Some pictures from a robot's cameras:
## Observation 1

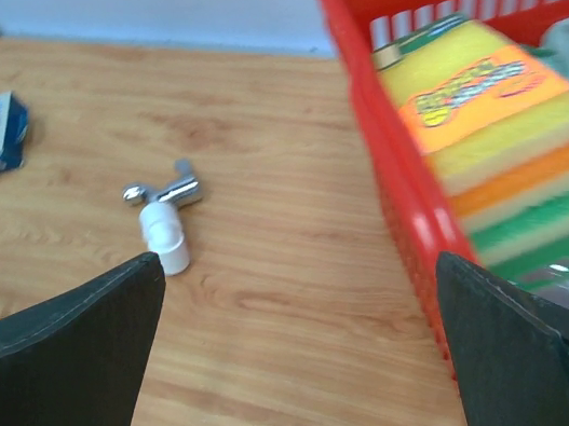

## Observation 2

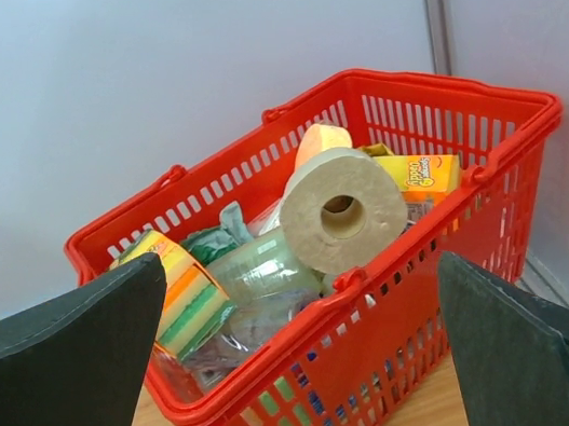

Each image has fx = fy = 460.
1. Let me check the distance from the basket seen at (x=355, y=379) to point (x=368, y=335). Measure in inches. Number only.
1.9
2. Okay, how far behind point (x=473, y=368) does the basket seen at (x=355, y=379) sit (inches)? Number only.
11.0
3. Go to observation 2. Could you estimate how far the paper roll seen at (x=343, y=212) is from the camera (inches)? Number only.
16.7
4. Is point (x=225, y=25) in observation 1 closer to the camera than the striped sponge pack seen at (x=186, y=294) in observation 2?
Nope
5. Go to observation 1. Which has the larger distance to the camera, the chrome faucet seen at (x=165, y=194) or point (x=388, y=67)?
chrome faucet seen at (x=165, y=194)
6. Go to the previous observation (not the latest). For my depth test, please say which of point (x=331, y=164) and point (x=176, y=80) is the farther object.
point (x=176, y=80)
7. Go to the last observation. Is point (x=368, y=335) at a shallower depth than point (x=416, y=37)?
Yep
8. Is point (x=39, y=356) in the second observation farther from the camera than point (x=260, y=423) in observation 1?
Nope
